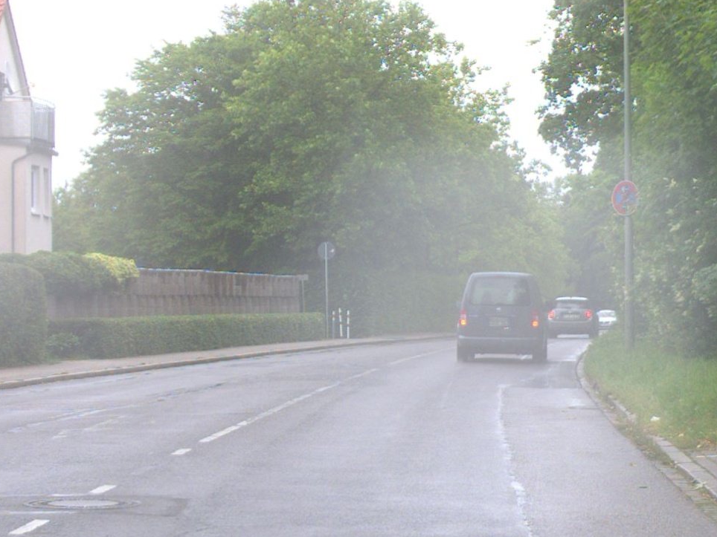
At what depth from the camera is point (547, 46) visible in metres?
75.1

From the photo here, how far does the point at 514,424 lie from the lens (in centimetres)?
2777

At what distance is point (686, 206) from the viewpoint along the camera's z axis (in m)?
37.7

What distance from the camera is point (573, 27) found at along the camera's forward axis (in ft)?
247

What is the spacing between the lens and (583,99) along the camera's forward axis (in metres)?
69.4

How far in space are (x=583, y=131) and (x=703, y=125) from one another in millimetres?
31610

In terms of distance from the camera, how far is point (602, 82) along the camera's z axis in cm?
6860

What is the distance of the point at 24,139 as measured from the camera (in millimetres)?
71635

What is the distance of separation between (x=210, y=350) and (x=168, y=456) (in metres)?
41.5

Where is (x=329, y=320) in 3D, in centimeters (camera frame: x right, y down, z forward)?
(-92, 162, 7991)

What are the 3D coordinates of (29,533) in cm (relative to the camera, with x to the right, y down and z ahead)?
(-195, 156, 1517)

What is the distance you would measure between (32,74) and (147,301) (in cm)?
1465

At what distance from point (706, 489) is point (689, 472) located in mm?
1503

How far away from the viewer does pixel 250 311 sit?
240ft

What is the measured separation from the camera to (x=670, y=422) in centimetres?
2644

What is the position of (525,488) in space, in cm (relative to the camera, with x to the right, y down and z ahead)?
(123, 161, 1877)
